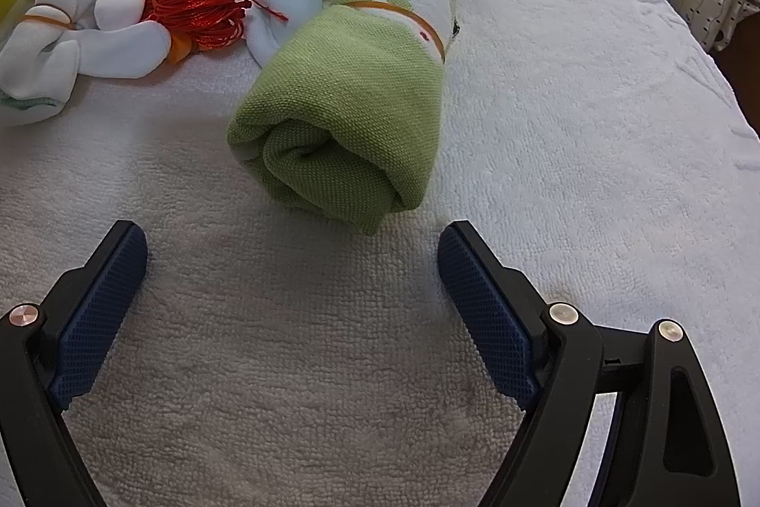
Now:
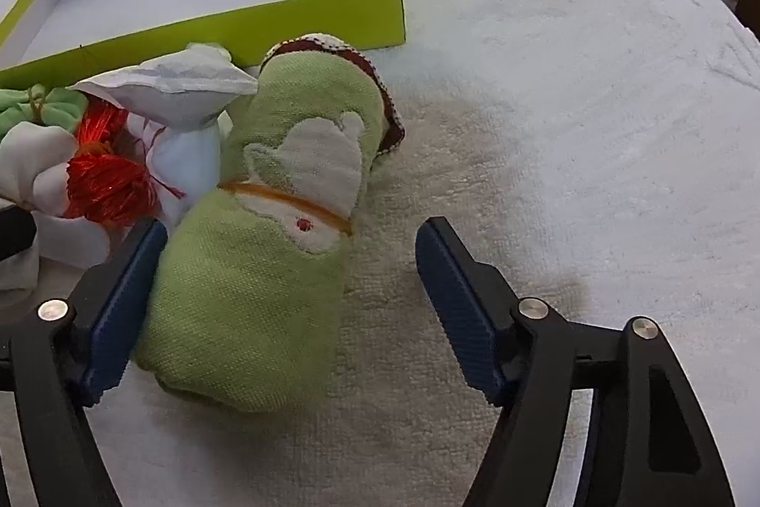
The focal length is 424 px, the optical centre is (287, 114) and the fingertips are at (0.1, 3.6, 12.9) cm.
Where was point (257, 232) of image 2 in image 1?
[393, 28]
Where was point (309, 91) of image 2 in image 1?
out of view
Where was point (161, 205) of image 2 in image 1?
[248, 37]
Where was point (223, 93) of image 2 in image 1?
out of view
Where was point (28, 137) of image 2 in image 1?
out of view
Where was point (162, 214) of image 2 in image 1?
[248, 47]
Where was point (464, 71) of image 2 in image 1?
[496, 10]
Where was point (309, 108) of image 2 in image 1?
out of view
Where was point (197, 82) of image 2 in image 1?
out of view
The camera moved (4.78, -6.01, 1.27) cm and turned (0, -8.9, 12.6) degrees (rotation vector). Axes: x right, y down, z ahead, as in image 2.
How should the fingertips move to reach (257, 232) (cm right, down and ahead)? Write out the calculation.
In image 1: (393, 28)
Lens distortion: small
With the camera's turn undone = (393, 28) rotated by (0, 8.9, -12.6) degrees = (443, -6)
Shift in y = -6 - 232 = -238 px
Pixels from centre = -6 - 114 = -120 px
Depth = (focal length * move down - pixels from centre * move ahead) / shift = (424 * (-6.01) - (-120) * 1.27) / (-238) = (-2548.24 - (-152.4)) / (-238) = -2395.84 / (-238) = 10.1 cm
Right of the camera = (x - centre x) * depth / focal length = (257 - 287) * 10.1 / 424 = -0.7 cm
Down from the camera = (y - centre y) * depth / focal length = (232 - 114) * 10.1 / 424 = 2.8 cm
From the fingertips = (right, down, depth) - fingertips = (-0.7, 2.8, 10.1) - (0.1, 3.6, 12.9) = (-0.8, -0.8, -2.8) cm
Would the fingertips close on that exact spot? maybe
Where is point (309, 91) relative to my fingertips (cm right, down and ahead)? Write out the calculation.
In image 1: out of view, so can't triangulate
Depth by eye: about 11.8 cm
Right of the camera = (x - centre x) * depth / focal length = (309 - 287) * 11.8 / 424 = 0.6 cm
Down from the camera = (y - centre y) * depth / focal length = (91 - 114) * 11.8 / 424 = -0.6 cm
From the fingertips = (right, down, depth) - fingertips = (0.6, -0.6, 11.8) - (0.1, 3.6, 12.9) = (0.5, -4.2, -1.1) cm
Would the fingertips close on that exact spot? no
